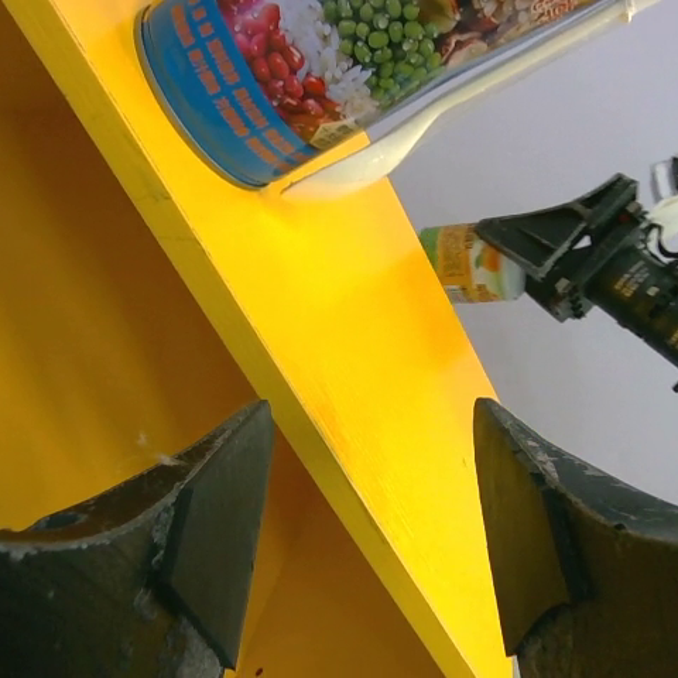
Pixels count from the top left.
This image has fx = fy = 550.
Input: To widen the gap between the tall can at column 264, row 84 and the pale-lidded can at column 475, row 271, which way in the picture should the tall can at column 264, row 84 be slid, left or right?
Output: left
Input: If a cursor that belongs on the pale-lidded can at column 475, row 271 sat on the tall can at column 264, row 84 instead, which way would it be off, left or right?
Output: left
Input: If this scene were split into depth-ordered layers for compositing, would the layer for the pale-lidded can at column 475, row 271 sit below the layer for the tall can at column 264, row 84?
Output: yes
